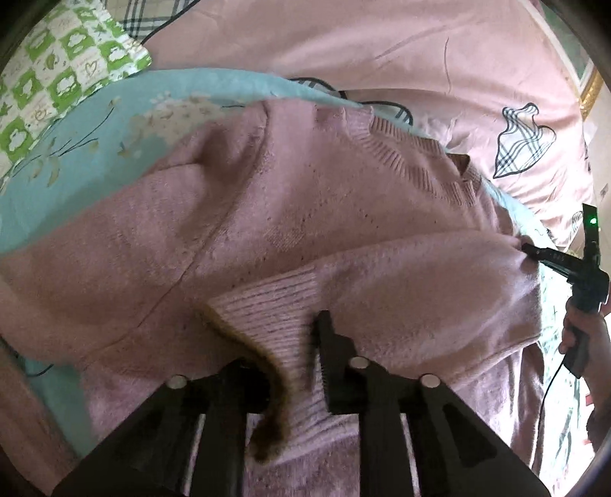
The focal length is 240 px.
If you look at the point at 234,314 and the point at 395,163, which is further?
the point at 395,163

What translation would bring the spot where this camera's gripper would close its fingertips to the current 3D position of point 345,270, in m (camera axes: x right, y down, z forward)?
(0.025, -0.025, 0.001)

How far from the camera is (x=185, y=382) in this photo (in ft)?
0.211

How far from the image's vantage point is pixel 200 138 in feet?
0.449

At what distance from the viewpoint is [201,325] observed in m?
0.102

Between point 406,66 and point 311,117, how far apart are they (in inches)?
6.25

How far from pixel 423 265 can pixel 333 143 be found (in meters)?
0.119

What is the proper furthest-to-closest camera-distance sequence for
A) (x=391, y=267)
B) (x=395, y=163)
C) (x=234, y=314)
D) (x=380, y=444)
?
(x=395, y=163), (x=391, y=267), (x=234, y=314), (x=380, y=444)

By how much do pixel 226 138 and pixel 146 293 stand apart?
109mm

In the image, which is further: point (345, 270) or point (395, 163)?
point (395, 163)

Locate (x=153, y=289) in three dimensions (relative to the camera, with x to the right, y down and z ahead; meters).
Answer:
(-0.077, 0.019, 0.103)

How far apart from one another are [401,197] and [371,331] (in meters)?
0.115

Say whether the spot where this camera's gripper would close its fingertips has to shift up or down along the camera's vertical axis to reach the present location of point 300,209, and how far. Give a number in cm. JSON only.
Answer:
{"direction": "up", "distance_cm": 6.3}

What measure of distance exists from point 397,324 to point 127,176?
0.208 metres

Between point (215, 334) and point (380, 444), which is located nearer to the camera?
point (380, 444)

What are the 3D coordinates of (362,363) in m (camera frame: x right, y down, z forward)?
(0.022, 0.040, 0.076)

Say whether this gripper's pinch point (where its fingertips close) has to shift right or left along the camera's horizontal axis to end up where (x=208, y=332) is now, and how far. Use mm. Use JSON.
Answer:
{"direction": "left", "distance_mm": 44}

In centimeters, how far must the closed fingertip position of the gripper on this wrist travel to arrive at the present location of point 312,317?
1.8

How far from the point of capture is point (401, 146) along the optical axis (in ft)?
0.696

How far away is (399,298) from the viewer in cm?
13.8

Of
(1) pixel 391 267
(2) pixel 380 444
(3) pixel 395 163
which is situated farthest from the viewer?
(3) pixel 395 163

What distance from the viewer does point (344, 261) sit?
13.2cm

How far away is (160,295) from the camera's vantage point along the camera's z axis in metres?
0.103

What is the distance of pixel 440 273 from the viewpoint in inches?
6.22

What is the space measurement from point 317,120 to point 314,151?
4.0 centimetres

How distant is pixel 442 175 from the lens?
217mm

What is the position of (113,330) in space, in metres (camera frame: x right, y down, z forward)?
(-0.097, 0.040, 0.088)
